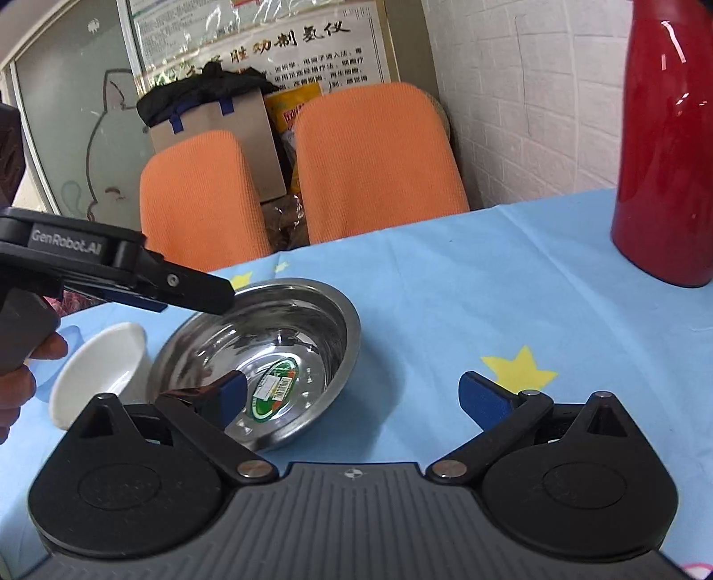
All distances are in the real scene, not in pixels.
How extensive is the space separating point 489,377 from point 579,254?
0.553 feet

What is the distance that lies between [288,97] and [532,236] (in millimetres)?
1014

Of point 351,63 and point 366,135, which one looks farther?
point 351,63

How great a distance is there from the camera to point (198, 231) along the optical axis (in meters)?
0.762

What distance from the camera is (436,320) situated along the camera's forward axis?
24.0 centimetres

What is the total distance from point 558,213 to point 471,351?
0.234 metres

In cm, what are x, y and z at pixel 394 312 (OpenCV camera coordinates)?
(2.9, 1.7, 25.5)

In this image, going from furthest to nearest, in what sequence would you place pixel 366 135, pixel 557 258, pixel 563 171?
pixel 366 135 > pixel 563 171 > pixel 557 258

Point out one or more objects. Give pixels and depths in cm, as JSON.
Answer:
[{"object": "white bowl", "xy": [100, 370], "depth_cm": 23.8}, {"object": "steel bowl", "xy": [267, 357], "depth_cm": 22.9}]

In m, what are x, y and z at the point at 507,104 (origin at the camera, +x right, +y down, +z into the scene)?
(0.344, -0.423, 0.613)

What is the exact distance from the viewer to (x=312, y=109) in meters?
0.708

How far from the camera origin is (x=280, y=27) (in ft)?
2.890

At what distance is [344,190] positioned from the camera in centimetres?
75.5

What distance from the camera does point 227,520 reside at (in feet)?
0.134

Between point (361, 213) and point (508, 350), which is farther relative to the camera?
point (361, 213)

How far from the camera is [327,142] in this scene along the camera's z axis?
72.6 cm

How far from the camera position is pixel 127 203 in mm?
1243

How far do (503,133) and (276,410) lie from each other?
0.781m
